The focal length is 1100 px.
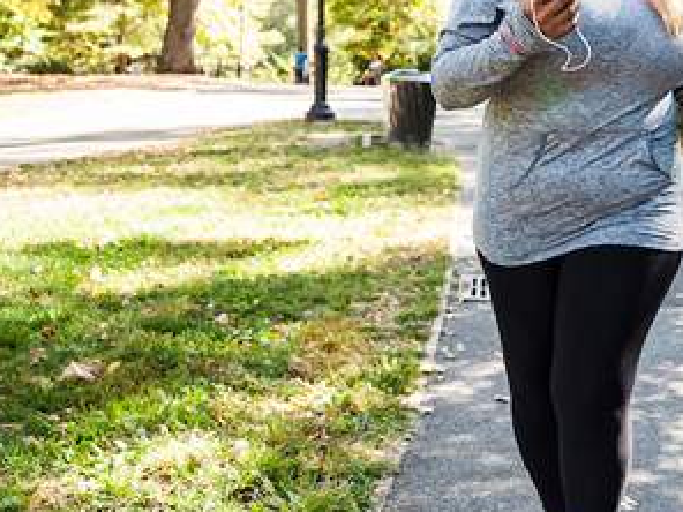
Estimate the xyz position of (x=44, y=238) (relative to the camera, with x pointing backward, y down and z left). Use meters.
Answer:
(-8.21, -0.13, 2.06)

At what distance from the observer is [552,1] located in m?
2.27

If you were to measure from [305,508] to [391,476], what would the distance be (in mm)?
448

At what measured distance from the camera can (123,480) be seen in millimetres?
3964

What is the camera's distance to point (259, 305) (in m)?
6.33

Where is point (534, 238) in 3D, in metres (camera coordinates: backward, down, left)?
(-2.61, -0.04, -0.46)

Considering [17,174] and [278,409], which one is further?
[17,174]

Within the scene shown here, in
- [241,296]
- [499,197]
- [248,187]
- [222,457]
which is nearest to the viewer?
[499,197]

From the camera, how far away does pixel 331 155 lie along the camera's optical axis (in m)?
13.4

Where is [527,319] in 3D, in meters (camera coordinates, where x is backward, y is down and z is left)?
(-2.71, 0.16, -0.46)

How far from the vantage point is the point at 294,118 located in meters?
19.0

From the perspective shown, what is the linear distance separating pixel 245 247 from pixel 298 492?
13.7 feet

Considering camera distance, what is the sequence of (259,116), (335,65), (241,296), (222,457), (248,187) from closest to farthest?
(222,457), (241,296), (248,187), (259,116), (335,65)

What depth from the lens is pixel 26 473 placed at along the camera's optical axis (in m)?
4.06

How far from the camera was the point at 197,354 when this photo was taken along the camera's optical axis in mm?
5407

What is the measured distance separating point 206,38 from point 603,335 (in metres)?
39.3

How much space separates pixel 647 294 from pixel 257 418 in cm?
233

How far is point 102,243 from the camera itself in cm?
803

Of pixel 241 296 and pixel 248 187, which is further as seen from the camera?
pixel 248 187

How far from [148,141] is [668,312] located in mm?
10491

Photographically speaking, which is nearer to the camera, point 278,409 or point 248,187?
point 278,409

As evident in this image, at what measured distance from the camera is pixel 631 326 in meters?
2.58

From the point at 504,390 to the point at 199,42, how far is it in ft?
125
